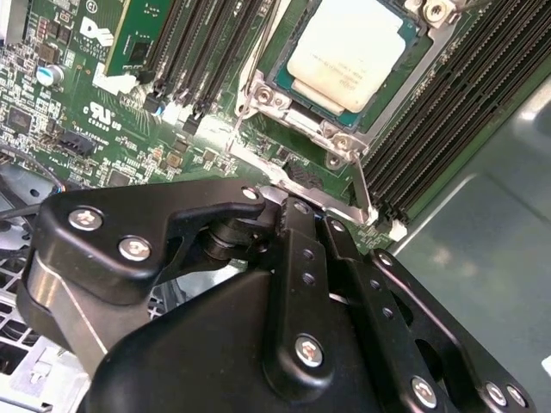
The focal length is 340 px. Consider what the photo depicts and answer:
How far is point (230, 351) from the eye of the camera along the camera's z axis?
0.062m

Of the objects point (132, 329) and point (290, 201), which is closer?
point (132, 329)

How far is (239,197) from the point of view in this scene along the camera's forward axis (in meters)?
0.111

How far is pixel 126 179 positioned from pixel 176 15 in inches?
3.68

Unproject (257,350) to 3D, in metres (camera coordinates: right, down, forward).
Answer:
(-0.003, 0.028, 0.065)

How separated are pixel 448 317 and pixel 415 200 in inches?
4.06

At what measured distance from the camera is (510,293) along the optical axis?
0.133m

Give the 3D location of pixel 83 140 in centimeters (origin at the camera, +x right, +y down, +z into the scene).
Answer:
(-10.3, -3.5, 18.3)

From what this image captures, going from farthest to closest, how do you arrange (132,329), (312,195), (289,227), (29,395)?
(29,395)
(312,195)
(289,227)
(132,329)

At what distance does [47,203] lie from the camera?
0.224 ft

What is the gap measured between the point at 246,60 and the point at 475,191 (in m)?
0.133

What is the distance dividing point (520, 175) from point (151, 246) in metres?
0.162

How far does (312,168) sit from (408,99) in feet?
0.196

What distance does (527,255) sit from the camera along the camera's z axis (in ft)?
0.441

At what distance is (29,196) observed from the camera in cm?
22.0

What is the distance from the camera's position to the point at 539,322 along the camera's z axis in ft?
0.392

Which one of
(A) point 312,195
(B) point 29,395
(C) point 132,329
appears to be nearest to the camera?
(C) point 132,329

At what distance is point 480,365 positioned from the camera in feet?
0.286

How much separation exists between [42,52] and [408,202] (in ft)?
0.668

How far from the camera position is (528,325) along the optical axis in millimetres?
122

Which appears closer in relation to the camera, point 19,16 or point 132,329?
point 132,329

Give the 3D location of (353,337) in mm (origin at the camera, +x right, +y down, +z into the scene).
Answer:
(19, 31, 80)

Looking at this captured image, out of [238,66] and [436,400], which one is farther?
[238,66]
